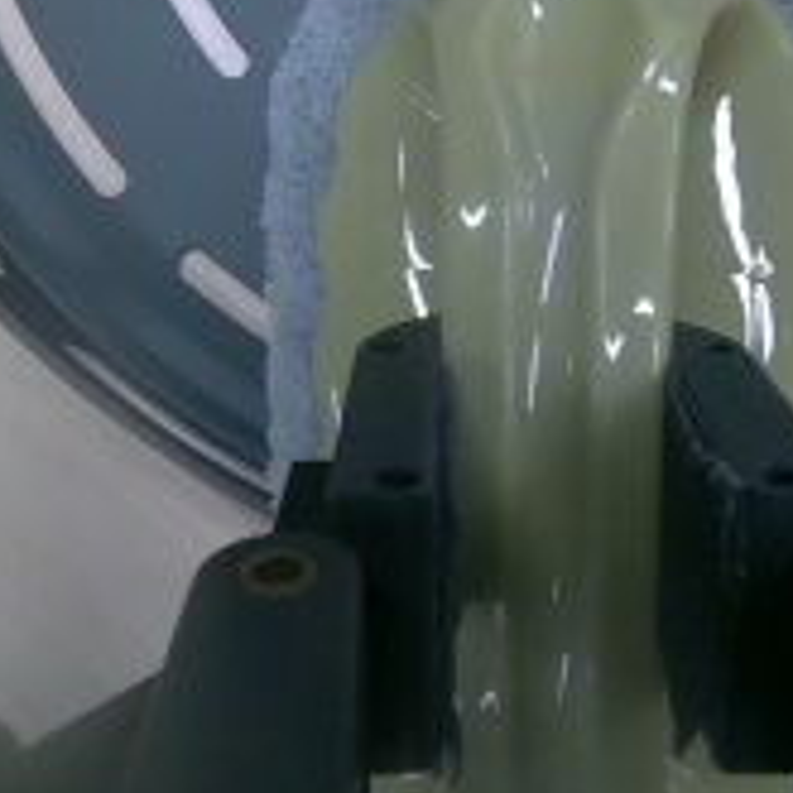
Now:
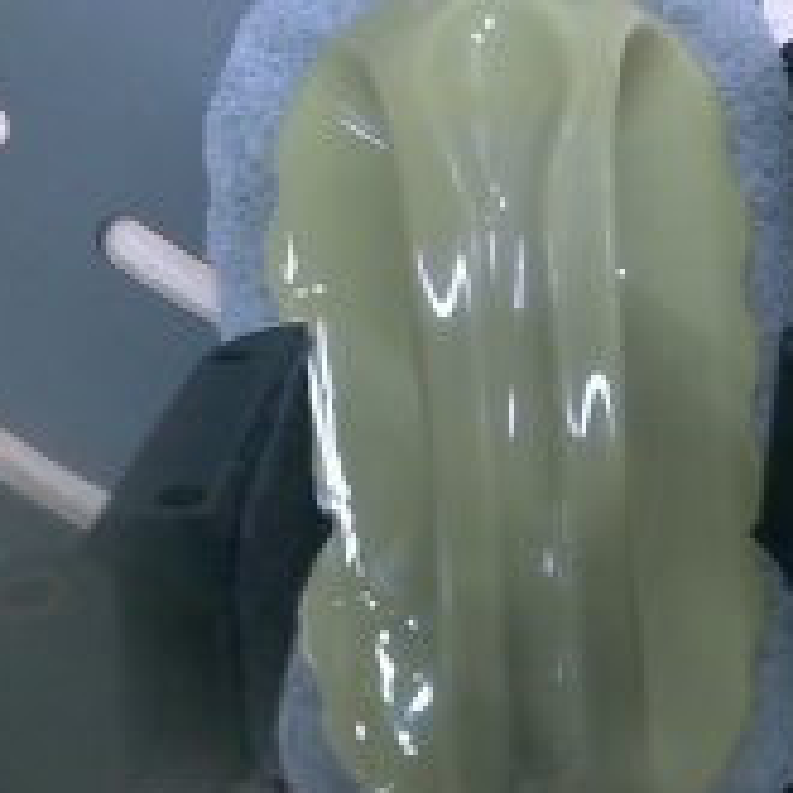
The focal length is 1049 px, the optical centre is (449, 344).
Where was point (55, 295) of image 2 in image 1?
[265, 176]
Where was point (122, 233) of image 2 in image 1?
hidden
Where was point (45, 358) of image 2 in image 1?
[253, 217]
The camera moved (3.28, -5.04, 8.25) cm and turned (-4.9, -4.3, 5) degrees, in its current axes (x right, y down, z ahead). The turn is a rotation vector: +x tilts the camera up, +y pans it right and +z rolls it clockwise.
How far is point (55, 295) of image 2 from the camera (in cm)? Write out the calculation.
In image 1: (265, 176)
Lens distortion: small
With the camera's turn undone = (265, 176) rotated by (4.9, 4.3, -5) degrees = (325, 98)
Disparity in x = 325 - 55 = 270 px
Pixels from centre = 325 - 449 = -124 px
Depth = (focal length · move right - pixels from centre · move ahead) / disparity = (1049 · 3.28 - (-124) · 8.25) / 270 = (3440.72 - (-1023)) / 270 = 4463.72 / 270 = 16.5 cm
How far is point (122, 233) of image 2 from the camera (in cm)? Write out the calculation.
In image 1: hidden, so can't triangulate
Depth by eye ≈ 16.4 cm
